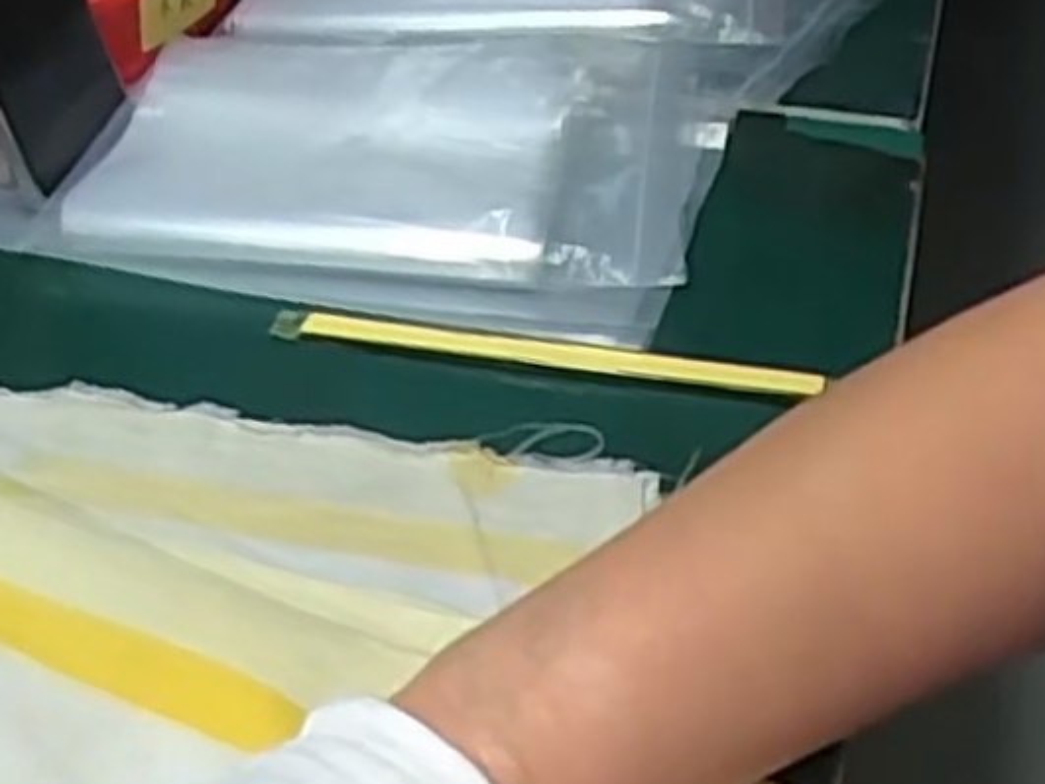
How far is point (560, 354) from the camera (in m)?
0.446
